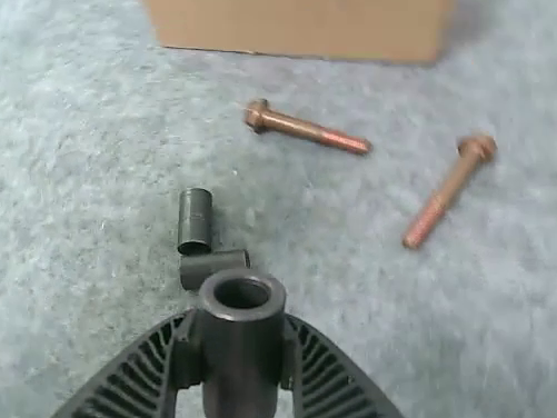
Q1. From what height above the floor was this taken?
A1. It's 0.238 m up.

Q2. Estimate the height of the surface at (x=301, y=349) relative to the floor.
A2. Its height is 0.126 m.

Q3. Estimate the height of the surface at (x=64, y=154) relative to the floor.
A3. Its height is 0.000 m.

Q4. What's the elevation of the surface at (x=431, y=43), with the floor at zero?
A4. Its height is 0.018 m.

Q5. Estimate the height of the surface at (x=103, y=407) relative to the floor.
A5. Its height is 0.147 m.

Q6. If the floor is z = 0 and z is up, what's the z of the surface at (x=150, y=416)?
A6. Its height is 0.145 m.

